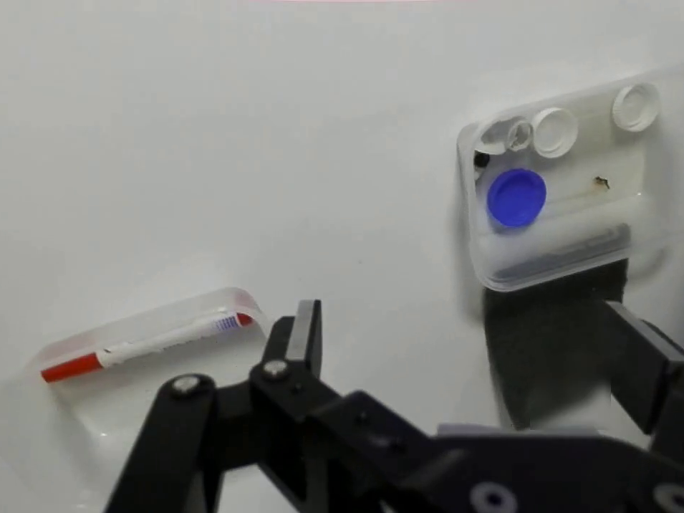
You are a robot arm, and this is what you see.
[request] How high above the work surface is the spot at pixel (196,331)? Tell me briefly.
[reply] It's 20 mm up.
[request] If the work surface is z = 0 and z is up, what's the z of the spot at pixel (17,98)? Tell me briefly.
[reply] Its height is 0 mm.
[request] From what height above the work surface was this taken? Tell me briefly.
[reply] It's 311 mm up.
